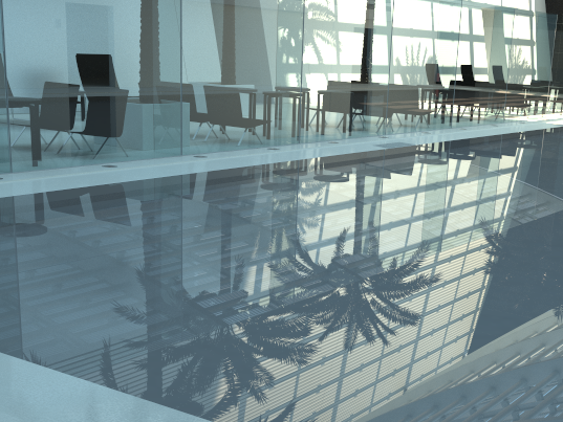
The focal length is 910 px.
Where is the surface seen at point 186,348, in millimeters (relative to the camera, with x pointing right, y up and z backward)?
(-537, -774, -5157)

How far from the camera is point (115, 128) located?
12.1m

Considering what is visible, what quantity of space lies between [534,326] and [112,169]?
23.0 feet

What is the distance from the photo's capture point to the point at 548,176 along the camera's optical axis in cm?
1320

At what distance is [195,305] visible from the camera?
19.7ft

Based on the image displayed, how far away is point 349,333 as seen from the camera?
5513mm

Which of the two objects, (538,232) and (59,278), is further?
(538,232)

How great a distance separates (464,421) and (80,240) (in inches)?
175

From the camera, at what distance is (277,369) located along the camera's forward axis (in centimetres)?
486

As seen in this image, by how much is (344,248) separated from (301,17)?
26.0 ft

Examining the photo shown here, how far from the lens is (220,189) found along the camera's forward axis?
10756 mm

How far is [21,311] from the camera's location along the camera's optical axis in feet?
18.9

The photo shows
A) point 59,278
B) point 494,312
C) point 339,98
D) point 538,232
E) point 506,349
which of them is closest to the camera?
point 506,349

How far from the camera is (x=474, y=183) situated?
1212cm

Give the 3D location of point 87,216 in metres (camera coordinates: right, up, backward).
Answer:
(-1.81, -0.07, -8.83)

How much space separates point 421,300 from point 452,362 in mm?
1311

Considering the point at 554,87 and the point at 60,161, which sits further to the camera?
the point at 554,87

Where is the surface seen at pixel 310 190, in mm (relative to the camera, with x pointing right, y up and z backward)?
(355, 239, -10976)

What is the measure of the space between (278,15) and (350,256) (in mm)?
7718

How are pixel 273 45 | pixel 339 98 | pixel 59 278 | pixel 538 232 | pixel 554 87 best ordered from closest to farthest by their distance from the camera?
pixel 59 278 < pixel 538 232 < pixel 273 45 < pixel 339 98 < pixel 554 87

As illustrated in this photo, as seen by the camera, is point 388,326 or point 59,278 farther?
point 59,278

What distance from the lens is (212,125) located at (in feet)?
44.7

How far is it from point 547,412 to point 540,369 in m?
0.64
